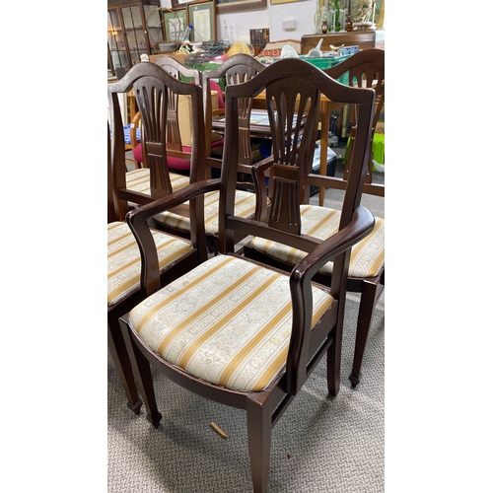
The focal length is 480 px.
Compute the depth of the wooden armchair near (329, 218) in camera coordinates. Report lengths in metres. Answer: Around 1.51 meters
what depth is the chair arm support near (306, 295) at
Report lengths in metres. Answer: Around 1.01 meters
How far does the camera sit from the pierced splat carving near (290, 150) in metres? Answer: Around 1.22 meters
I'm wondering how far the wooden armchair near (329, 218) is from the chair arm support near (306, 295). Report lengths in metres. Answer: Around 0.55 meters
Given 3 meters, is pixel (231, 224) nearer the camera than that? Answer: Yep
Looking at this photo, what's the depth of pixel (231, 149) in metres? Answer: Around 1.32 meters
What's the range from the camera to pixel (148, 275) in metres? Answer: Around 1.27 meters
